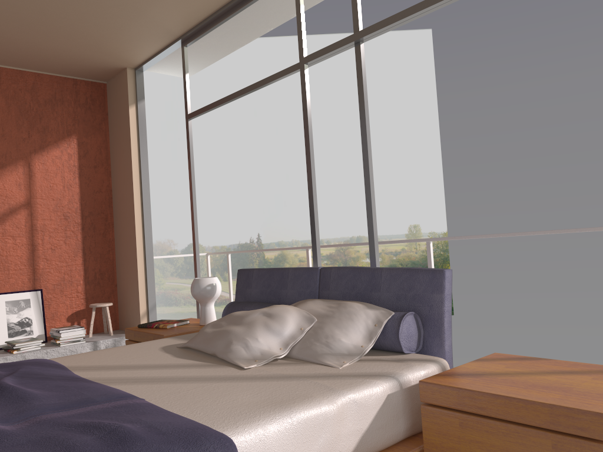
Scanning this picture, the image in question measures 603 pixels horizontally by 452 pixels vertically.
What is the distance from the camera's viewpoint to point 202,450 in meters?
1.40

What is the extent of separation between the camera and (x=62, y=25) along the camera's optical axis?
4.57 m

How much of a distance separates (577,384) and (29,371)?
2256 mm

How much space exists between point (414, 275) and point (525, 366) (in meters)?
0.67

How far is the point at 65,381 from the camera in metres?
2.18

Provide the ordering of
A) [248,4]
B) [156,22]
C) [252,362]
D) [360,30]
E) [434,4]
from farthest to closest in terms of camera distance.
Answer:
1. [156,22]
2. [248,4]
3. [360,30]
4. [434,4]
5. [252,362]

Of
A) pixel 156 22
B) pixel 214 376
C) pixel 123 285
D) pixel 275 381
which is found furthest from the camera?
pixel 123 285

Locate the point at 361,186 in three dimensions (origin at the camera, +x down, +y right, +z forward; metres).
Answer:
(-1.74, 2.61, 22.80)

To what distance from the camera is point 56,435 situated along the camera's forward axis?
57.1 inches

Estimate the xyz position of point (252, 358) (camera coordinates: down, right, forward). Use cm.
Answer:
(60, -22, 237)

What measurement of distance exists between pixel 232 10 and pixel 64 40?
171 cm

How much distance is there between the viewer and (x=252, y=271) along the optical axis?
3524 mm

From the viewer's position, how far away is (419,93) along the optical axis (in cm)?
2307

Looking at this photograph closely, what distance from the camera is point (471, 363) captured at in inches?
83.6

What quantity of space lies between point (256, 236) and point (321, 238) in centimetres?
283

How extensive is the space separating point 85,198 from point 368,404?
4894mm

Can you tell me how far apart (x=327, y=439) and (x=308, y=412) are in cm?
12

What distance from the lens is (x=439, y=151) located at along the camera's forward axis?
2299 cm

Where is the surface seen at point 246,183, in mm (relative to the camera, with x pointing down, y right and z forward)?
(-1851, -2387, 22643)

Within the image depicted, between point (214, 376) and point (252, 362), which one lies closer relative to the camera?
point (214, 376)

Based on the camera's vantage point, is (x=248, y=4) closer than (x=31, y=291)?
Yes

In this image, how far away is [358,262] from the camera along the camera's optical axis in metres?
22.7

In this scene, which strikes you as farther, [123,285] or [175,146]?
[175,146]
